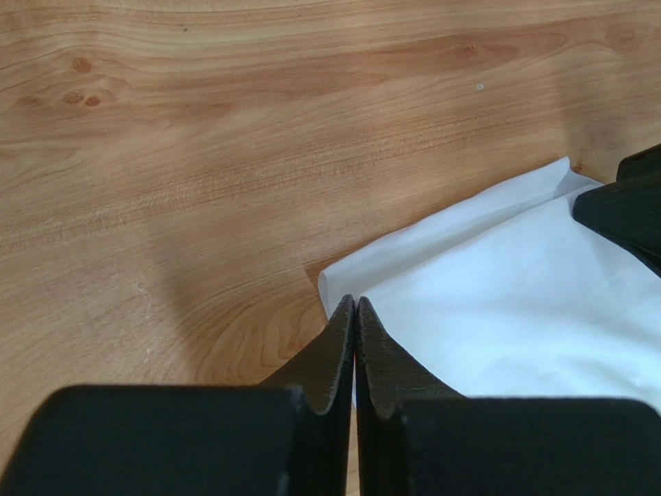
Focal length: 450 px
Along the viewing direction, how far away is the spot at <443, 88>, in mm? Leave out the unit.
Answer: 179
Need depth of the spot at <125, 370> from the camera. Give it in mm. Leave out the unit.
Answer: 150
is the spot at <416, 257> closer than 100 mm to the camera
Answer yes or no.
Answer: no
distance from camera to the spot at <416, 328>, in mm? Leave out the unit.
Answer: 175
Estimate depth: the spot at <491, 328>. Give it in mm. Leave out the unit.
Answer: 182
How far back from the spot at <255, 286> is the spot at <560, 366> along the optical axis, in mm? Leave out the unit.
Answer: 31
